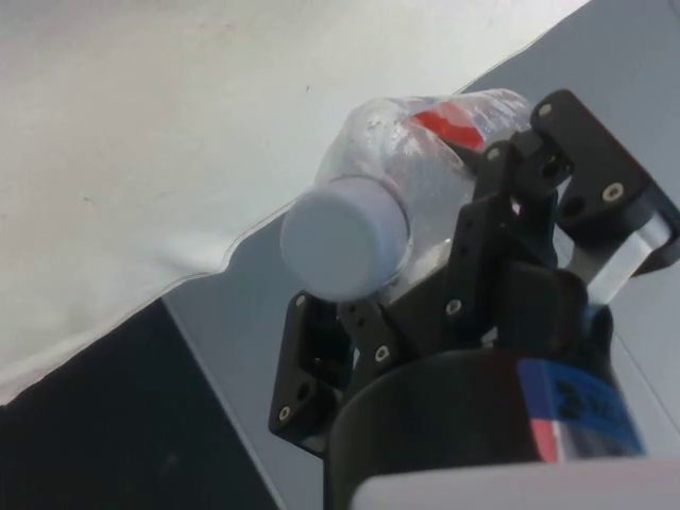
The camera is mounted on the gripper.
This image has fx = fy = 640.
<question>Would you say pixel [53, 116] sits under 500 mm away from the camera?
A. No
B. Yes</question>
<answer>B</answer>
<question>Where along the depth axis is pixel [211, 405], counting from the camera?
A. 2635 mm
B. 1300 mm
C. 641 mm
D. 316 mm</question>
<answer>B</answer>
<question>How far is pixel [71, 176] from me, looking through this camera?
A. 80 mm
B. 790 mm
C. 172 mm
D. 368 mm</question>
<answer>D</answer>
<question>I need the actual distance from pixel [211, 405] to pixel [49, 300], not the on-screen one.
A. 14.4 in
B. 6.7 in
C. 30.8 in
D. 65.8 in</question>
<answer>C</answer>
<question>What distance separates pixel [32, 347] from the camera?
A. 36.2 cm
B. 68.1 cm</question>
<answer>B</answer>
